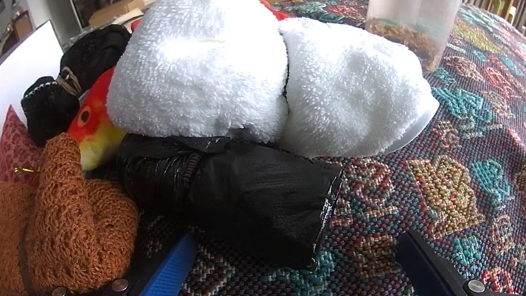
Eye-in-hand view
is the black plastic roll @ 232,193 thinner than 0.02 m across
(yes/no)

No.

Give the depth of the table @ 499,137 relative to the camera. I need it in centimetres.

I'd say 14.9 cm.

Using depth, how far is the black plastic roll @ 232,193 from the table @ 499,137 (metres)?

About 0.199 m apart.

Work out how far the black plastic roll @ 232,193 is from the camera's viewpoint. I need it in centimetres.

That's 8.5 cm.

